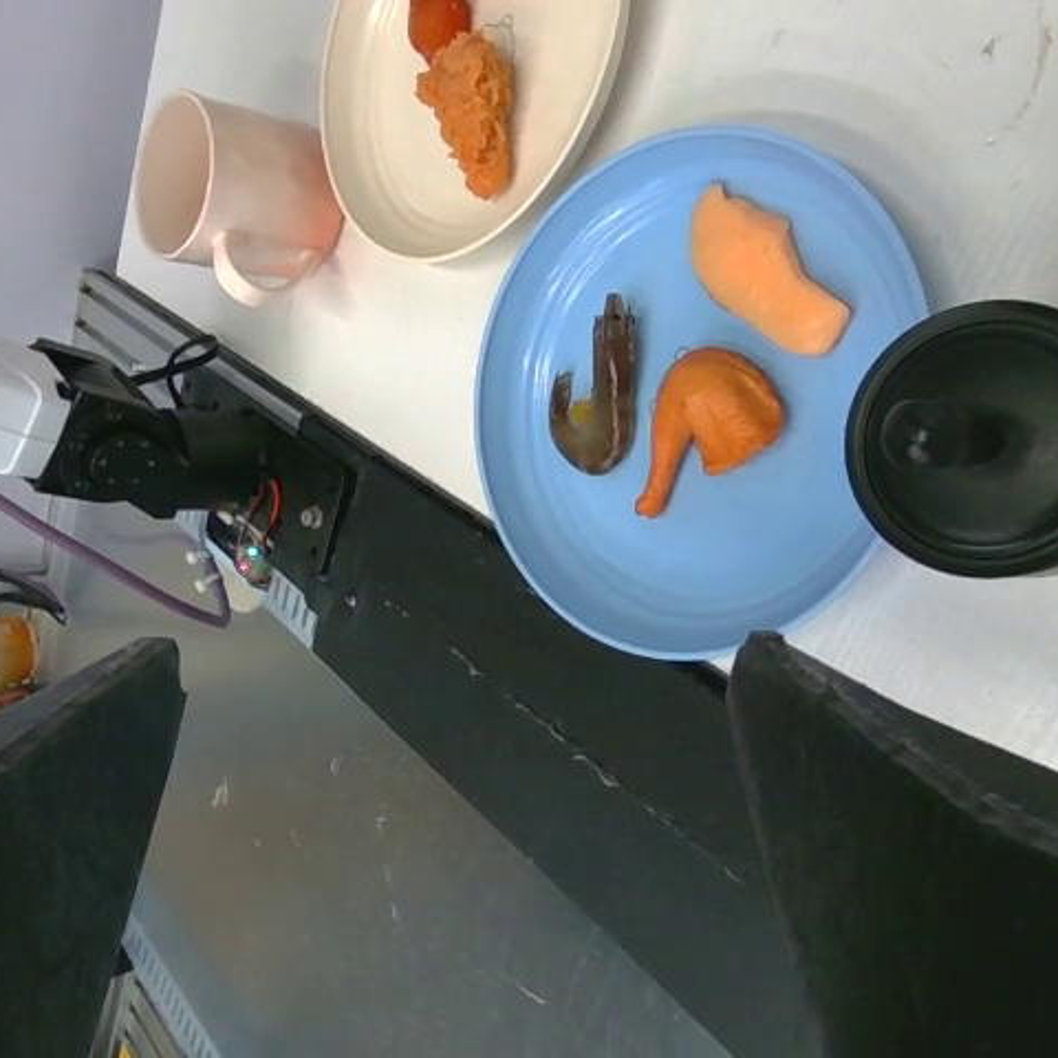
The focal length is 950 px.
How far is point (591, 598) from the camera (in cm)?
40.2
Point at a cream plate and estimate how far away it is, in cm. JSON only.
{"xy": [406, 203], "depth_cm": 49.6}
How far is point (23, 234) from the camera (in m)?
0.754
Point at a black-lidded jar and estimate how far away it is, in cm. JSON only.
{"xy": [1017, 457], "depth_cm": 20.1}
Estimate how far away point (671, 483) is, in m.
0.380
